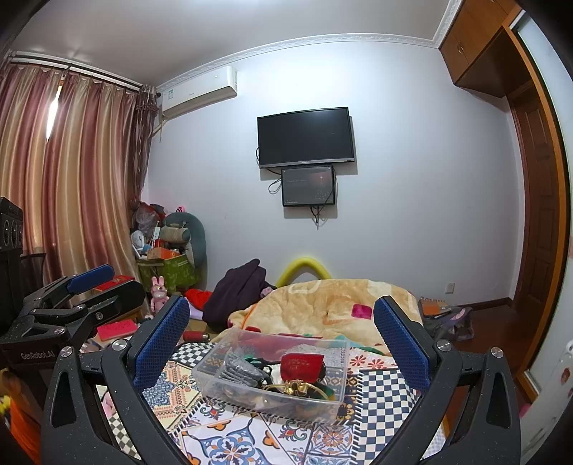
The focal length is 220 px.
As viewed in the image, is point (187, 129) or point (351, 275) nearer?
point (351, 275)

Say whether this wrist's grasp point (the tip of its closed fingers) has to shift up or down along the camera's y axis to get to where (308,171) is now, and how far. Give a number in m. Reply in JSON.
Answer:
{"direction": "up", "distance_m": 0.515}

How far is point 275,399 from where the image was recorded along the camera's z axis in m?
0.27

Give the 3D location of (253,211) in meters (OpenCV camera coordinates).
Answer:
(-0.217, -0.207, 1.805)

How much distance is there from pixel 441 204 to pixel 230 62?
2.30 metres

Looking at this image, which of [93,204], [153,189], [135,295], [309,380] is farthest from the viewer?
[153,189]

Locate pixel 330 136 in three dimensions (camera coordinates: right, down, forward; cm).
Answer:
(36.7, -74.1, 147.7)

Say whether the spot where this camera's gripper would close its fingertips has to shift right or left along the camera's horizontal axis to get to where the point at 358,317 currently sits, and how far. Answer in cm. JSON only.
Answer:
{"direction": "right", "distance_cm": 30.1}

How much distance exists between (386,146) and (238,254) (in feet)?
4.93

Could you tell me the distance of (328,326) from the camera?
75.7 centimetres

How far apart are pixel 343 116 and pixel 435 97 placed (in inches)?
35.02

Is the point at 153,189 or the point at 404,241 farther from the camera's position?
the point at 153,189

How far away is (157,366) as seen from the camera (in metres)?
0.09

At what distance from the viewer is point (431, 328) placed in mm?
1140

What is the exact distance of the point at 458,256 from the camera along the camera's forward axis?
4.516ft

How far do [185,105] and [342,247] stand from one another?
1.97m

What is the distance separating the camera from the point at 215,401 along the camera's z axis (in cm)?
31.9

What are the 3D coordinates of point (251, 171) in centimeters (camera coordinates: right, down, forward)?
(-23.2, -54.0, 175.8)

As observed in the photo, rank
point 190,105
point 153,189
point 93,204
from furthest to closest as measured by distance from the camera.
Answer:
point 153,189, point 190,105, point 93,204

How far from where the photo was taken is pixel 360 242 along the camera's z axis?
1.60 metres

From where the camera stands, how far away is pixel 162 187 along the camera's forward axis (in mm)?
2032

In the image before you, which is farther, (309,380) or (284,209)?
(284,209)

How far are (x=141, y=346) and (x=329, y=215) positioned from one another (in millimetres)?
1633

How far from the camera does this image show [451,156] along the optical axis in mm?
1279

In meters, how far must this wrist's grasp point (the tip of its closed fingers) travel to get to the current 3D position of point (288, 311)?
0.82

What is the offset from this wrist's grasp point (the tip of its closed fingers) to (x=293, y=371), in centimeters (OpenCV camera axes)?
(1.9, 16.6, 16.1)

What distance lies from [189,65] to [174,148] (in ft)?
3.04
